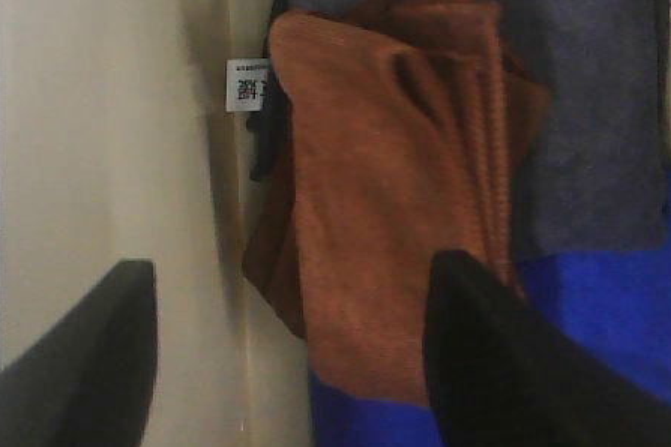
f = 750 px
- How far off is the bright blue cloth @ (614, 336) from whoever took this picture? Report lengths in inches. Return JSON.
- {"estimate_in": 12.1}
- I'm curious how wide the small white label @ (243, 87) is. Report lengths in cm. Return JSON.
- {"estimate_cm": 2.0}
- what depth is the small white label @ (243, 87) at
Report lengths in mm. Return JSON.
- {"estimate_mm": 364}
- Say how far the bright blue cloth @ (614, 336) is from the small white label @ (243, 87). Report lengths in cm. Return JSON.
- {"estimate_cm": 19.4}
